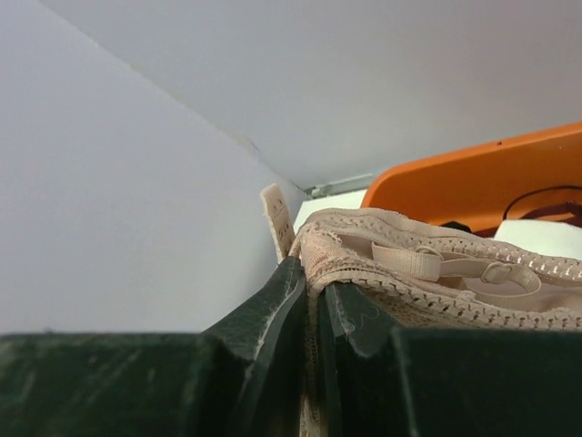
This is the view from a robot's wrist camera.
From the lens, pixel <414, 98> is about 53.9 cm away.
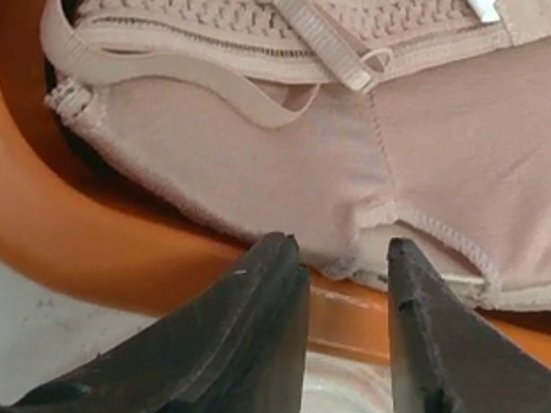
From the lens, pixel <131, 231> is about 14.5 cm away.
